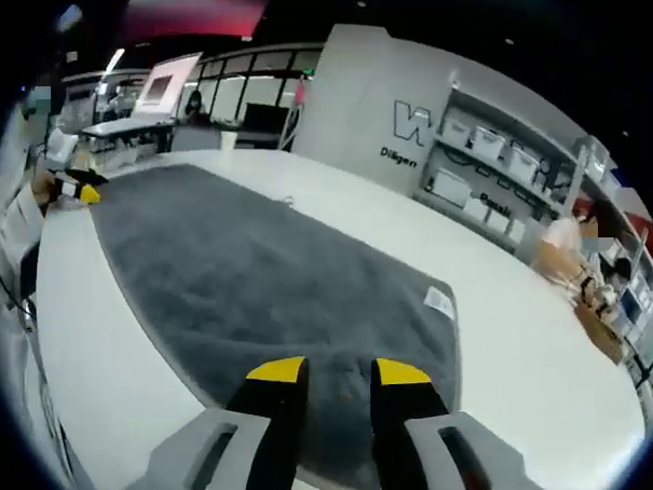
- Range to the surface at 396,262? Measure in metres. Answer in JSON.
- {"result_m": 0.364}
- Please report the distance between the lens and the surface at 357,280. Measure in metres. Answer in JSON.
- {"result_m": 0.289}
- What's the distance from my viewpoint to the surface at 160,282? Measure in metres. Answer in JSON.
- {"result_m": 0.183}
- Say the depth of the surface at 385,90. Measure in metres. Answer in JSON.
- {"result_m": 2.252}
